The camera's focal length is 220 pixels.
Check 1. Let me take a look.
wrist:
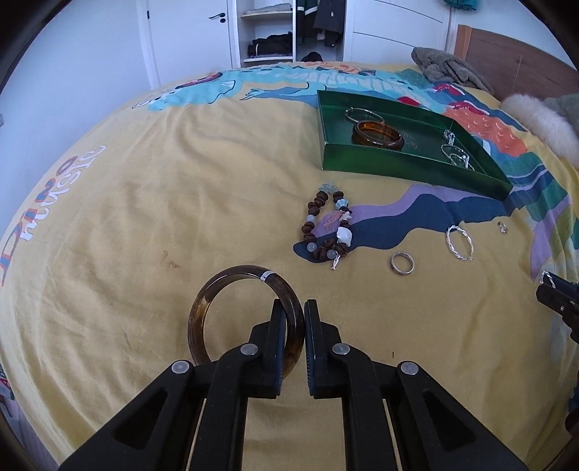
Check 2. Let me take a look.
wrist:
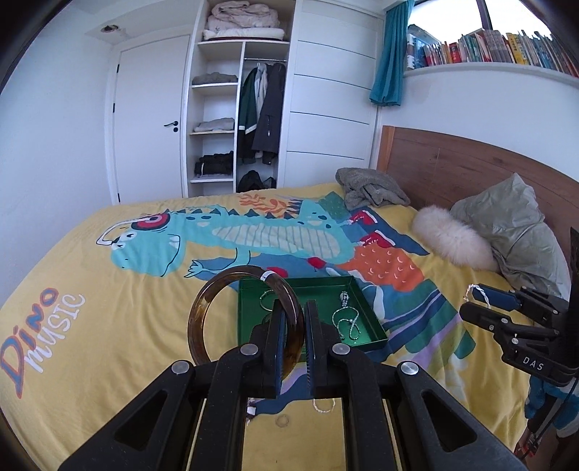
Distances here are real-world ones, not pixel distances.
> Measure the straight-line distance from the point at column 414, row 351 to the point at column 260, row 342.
Roughly 0.455 metres.
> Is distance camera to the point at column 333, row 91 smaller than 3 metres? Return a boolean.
true
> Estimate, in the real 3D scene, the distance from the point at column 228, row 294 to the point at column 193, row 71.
About 1.629 metres apart.
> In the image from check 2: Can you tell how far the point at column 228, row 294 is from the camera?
Approximately 0.520 metres.
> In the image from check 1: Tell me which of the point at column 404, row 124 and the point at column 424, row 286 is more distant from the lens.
The point at column 404, row 124.
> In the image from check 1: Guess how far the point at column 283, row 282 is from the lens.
It's 0.119 metres away.
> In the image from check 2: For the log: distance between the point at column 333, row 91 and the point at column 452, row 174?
Just about 1.052 metres.
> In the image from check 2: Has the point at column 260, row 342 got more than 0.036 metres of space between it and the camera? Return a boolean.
true
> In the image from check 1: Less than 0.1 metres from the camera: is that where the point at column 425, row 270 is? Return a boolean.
false
